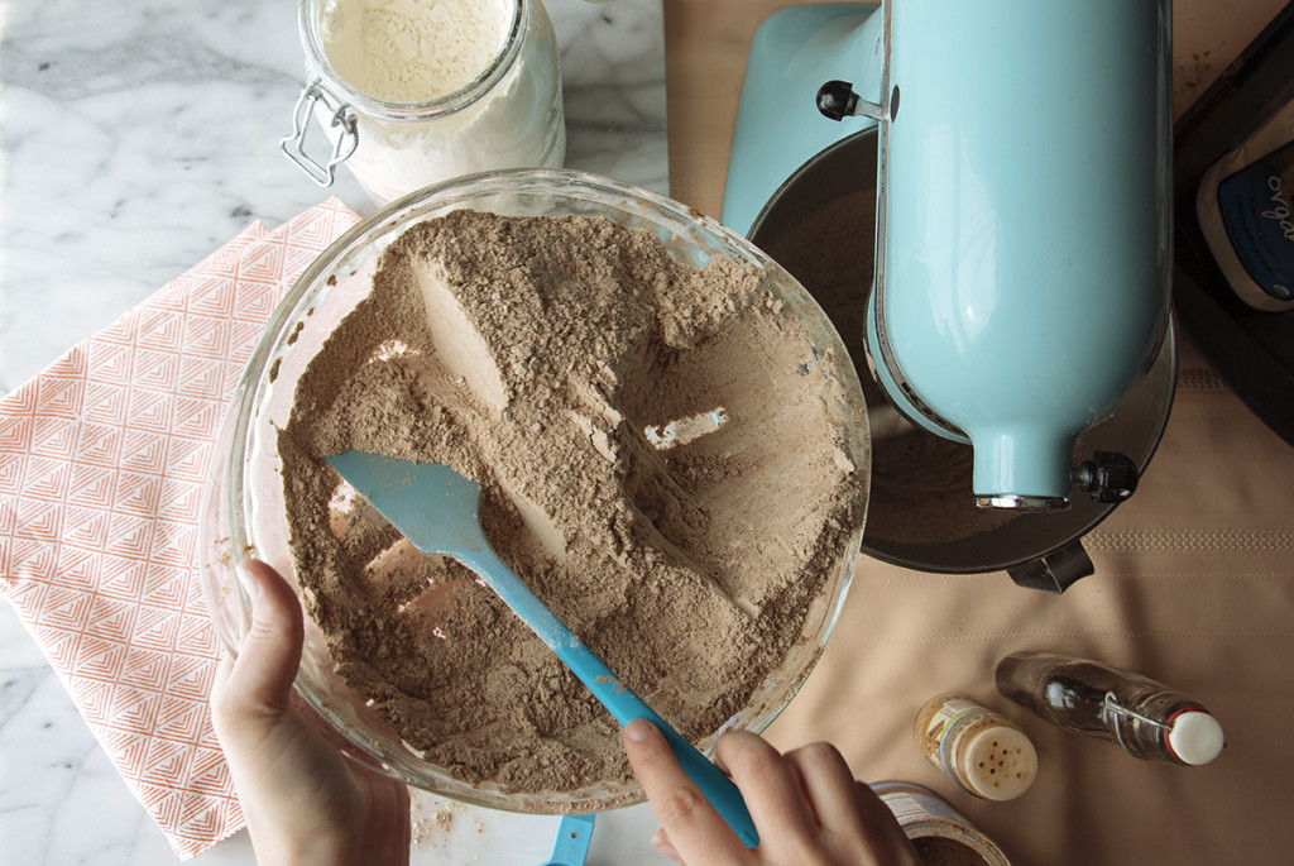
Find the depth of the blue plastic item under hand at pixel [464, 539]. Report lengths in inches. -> Around 17.7 in
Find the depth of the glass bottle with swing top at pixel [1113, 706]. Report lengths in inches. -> Around 24.6 in
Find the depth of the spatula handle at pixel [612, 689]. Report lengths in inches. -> Around 17.4 in
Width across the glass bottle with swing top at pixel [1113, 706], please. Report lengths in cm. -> Around 4.4 cm
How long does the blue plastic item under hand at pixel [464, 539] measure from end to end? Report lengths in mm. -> Around 253 mm
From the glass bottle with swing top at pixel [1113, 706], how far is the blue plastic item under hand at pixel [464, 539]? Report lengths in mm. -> Around 428 mm
